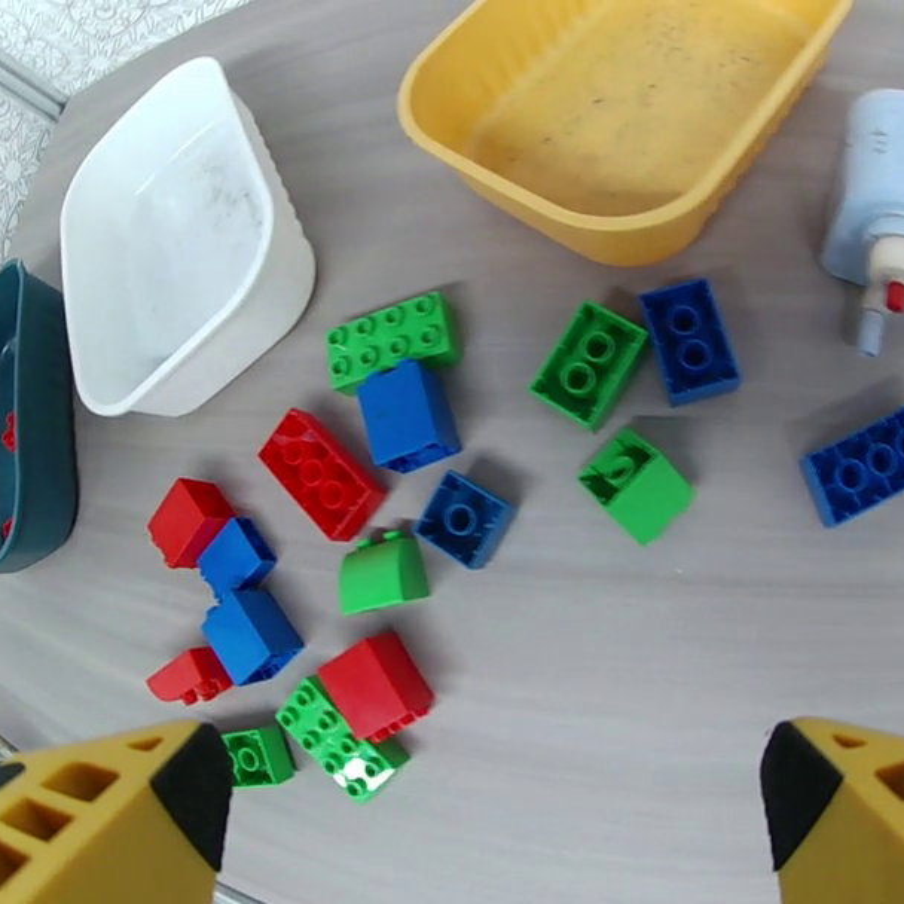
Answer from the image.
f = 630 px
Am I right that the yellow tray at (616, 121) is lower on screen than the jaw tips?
no
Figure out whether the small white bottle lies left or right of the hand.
right
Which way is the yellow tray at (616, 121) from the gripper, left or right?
right
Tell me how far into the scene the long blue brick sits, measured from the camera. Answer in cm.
23.0
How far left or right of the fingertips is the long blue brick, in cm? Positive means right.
15.3
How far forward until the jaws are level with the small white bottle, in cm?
14.4
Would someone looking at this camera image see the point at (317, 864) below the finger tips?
yes
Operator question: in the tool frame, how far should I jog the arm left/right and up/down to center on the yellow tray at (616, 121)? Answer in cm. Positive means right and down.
[5.5, -10.9]
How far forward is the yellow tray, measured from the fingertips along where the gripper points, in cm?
28.4
